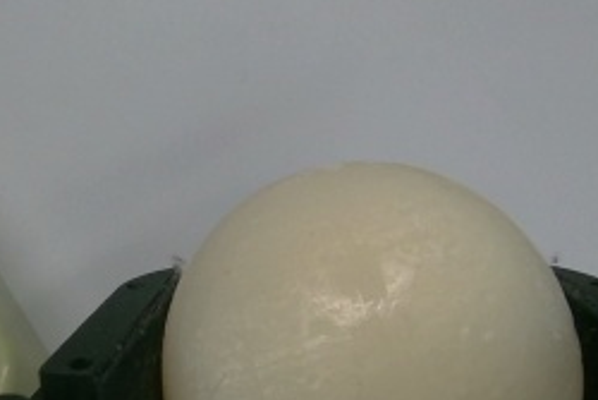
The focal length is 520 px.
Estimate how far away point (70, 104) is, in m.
0.220
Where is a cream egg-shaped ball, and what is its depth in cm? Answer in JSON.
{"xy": [371, 367], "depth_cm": 6.8}
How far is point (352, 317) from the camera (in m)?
0.069
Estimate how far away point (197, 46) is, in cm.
23.9
